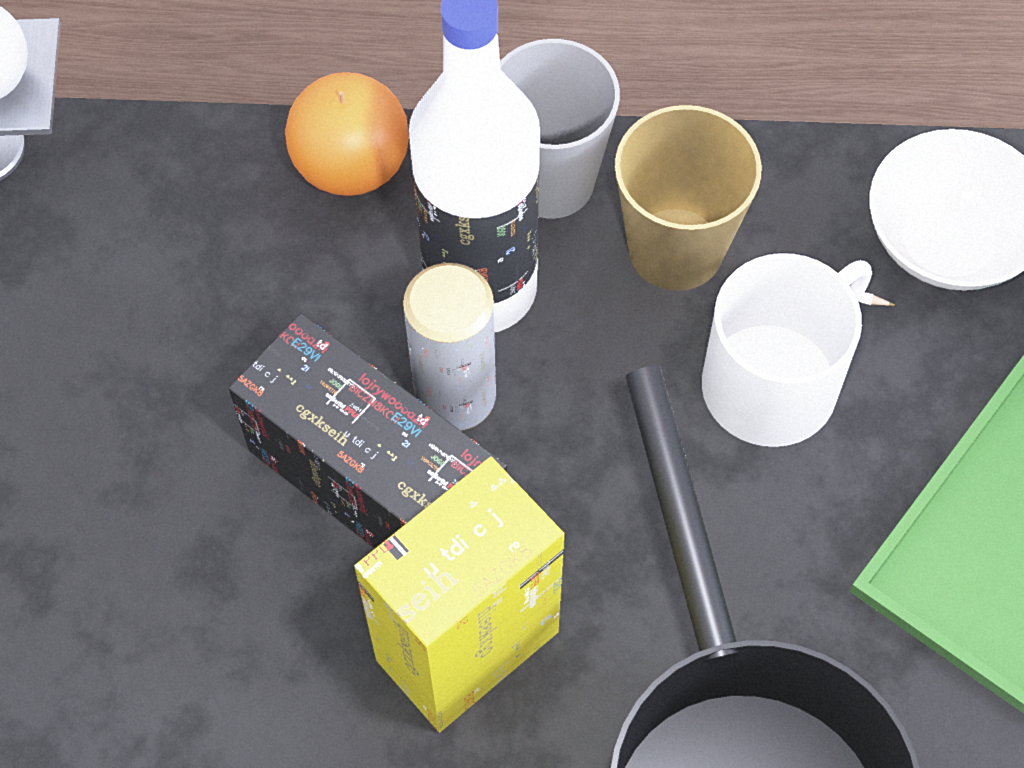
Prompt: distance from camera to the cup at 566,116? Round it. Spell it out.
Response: One hundred twenty-six centimetres.

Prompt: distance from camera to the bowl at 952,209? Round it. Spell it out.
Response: One hundred twenty-seven centimetres.

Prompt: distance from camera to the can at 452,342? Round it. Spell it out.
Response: One hundred eight centimetres.

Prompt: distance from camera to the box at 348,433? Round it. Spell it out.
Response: One hundred nine centimetres.

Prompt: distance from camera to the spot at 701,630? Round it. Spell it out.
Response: One hundred four centimetres.

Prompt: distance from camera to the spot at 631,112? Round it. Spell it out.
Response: Two hundred thirty-one centimetres.

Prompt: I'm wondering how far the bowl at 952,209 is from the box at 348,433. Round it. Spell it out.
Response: Forty-six centimetres.

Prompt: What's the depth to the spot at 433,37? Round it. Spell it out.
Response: Two hundred thirty-six centimetres.

